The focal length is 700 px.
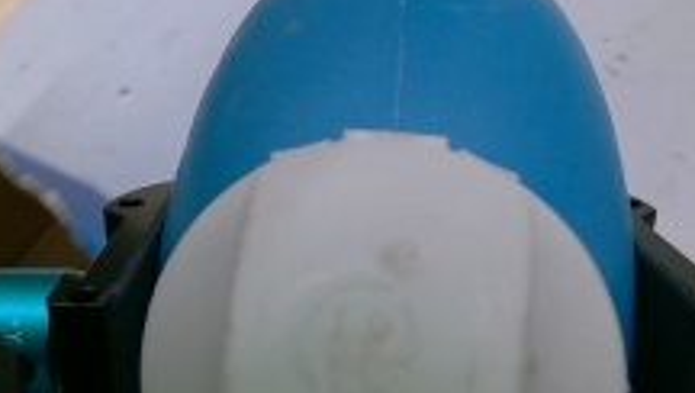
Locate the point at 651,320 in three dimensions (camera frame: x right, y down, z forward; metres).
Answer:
(0.037, 0.015, 0.088)

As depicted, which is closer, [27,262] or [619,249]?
[619,249]

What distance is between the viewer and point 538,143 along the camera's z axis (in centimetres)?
8.0

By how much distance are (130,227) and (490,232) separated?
5.2 cm

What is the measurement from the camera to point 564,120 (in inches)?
3.33

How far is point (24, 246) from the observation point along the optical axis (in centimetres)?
40.6

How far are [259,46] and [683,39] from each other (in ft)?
1.375

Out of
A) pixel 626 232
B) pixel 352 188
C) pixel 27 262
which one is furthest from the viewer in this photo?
pixel 27 262

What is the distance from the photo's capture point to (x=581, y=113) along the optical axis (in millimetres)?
88

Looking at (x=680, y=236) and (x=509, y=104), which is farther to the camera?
(x=680, y=236)

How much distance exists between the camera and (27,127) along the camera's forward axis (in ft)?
1.415

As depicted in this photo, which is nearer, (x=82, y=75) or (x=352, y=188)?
(x=352, y=188)

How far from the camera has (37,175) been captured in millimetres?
299

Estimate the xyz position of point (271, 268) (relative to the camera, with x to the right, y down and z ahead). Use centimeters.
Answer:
(-0.7, 0.6, 6.1)

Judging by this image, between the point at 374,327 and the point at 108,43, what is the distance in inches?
16.74

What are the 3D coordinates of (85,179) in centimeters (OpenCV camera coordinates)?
(-16.4, -1.1, 42.8)

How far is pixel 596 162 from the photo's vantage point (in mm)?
86

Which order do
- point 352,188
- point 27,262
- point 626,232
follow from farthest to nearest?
1. point 27,262
2. point 626,232
3. point 352,188

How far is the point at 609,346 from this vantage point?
69 mm

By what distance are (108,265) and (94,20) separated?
39.9cm

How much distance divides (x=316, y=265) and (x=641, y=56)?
1.407ft

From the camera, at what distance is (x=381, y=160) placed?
69 mm

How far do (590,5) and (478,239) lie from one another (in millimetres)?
421
